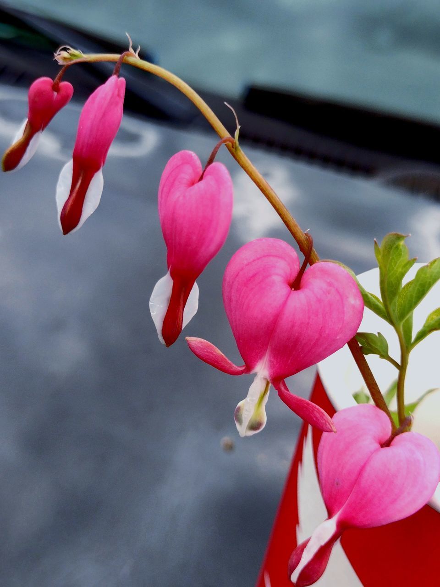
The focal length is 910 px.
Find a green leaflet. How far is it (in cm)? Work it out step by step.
Location: (392, 270)
Edges: (391, 322), (393, 232)
Size in pixels = √((393 - 391)² + (322 - 232)²) = 90 px
Physical size ≈ 1.7 cm
Distance = focal length × physical size / size in pixels = 910 × 1.7 / 90 = 17.2 cm
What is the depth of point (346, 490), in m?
0.15
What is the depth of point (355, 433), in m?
0.16
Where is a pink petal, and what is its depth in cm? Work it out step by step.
Location: (258, 293)
Edges: (250, 370), (268, 238)
Size in pixels = √((268 - 250)² + (370 - 238)²) = 133 px
Physical size ≈ 2.3 cm
Distance = focal length × physical size / size in pixels = 910 × 2.3 / 133 = 15.7 cm
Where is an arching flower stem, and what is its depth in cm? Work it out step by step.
Location: (251, 175)
Edges: (128, 52), (392, 427)
Size in pixels = √((392 - 128)² + (427 - 52)²) = 459 px
Physical size ≈ 8.2 cm
Distance = focal length × physical size / size in pixels = 910 × 8.2 / 459 = 16.3 cm
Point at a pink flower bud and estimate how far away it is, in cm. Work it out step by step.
Location: (282, 324)
Edges: (260, 429), (294, 251)
Size in pixels = √((294 - 260)² + (429 - 251)²) = 181 px
Physical size ≈ 3.0 cm
Distance = focal length × physical size / size in pixels = 910 × 3.0 / 181 = 15.1 cm
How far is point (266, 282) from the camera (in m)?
0.15
